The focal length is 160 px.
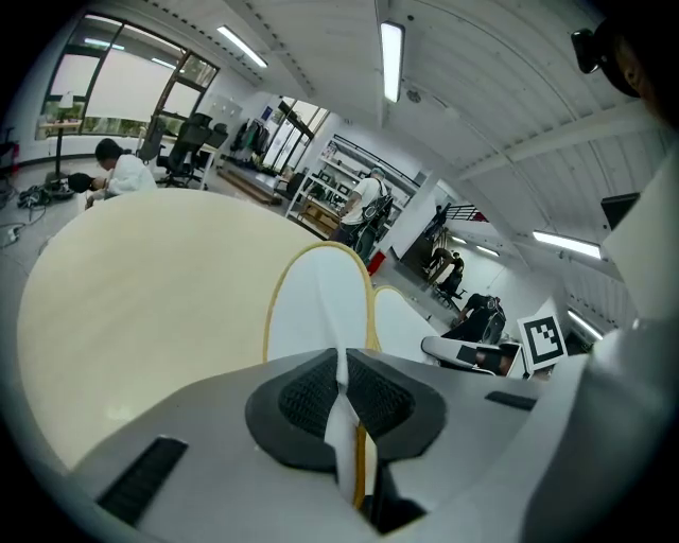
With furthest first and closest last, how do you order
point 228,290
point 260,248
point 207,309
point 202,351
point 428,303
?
1. point 428,303
2. point 260,248
3. point 228,290
4. point 207,309
5. point 202,351

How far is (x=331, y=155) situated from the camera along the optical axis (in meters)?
2.769

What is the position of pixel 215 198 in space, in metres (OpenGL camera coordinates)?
(-0.526, 0.301, -0.542)

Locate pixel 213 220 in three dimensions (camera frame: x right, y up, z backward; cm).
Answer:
(-40.8, 16.1, -42.3)

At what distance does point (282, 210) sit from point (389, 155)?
23.520ft

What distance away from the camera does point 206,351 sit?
173mm

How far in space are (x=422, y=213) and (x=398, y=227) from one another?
279.8 cm

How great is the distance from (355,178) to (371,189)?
125.8cm

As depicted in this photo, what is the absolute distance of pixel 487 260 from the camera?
4486 millimetres

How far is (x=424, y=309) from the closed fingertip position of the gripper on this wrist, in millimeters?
3930

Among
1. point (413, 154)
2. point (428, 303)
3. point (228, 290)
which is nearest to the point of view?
point (228, 290)

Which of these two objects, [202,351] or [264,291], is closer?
[202,351]

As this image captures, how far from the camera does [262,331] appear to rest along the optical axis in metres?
0.258

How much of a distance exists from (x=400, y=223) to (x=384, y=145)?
6.970 meters

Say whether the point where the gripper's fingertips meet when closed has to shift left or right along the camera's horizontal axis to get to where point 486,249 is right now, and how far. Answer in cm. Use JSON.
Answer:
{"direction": "right", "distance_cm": 521.1}

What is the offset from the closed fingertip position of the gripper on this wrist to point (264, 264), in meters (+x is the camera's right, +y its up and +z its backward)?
(-0.217, 0.069, -0.304)

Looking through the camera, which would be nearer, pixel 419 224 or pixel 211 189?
pixel 211 189

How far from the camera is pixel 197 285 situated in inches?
9.44

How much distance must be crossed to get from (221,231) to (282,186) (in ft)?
11.598

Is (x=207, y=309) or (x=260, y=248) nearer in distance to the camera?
(x=207, y=309)

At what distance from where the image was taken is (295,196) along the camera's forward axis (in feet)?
9.760

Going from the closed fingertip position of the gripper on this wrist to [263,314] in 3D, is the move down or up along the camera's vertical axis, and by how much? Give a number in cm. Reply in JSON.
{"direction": "down", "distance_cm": 3.2}

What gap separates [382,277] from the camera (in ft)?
11.583

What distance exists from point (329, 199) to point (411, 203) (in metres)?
1.675

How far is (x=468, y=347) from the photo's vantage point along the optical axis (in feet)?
0.535

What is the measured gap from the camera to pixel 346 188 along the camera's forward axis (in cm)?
291.1

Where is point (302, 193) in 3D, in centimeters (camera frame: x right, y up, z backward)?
(-77.8, 155.3, -301.8)
